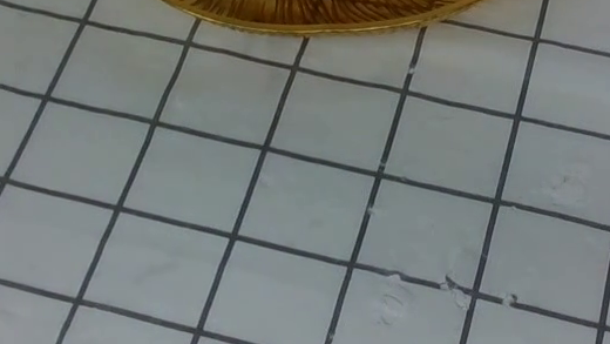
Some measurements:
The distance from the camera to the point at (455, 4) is 17 inches.
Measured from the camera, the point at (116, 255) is 16 inches away.
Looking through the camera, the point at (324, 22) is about 18 inches away.
